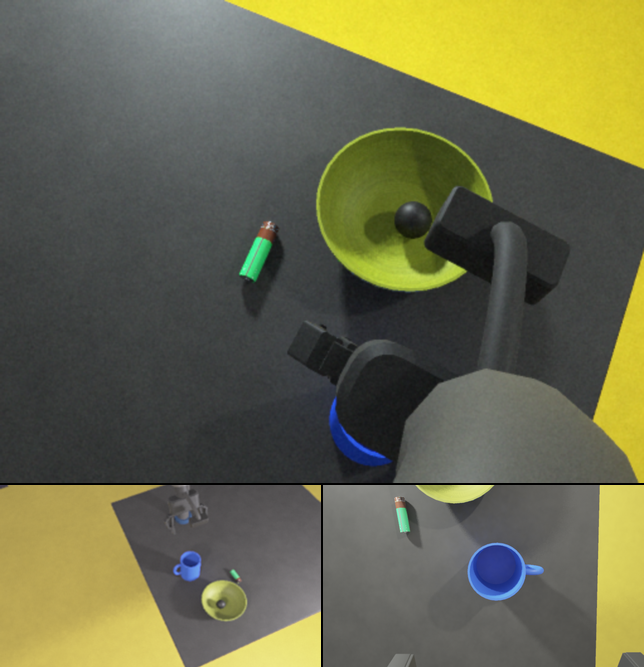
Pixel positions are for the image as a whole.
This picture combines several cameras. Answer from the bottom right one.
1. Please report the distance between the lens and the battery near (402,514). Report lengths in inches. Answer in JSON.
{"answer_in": 14.2}
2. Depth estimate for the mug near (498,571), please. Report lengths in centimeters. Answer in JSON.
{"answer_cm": 38.1}
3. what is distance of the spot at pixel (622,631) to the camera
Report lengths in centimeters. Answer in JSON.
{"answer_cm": 135.5}
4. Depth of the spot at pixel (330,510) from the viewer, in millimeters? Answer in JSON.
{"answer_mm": 386}
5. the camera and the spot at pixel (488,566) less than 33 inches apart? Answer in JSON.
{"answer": true}
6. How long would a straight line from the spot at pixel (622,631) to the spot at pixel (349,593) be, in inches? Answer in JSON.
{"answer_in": 64.5}
